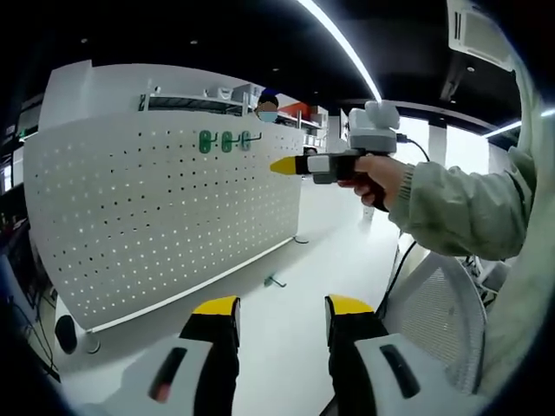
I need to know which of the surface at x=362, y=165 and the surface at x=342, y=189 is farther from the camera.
surface at x=342, y=189
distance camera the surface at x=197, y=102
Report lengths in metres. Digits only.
2.08
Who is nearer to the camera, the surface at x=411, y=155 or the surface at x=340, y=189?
surface at x=340, y=189
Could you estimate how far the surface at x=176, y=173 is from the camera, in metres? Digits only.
0.28
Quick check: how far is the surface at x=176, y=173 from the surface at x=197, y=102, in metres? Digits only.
2.53
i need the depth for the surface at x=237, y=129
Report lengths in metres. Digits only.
0.36
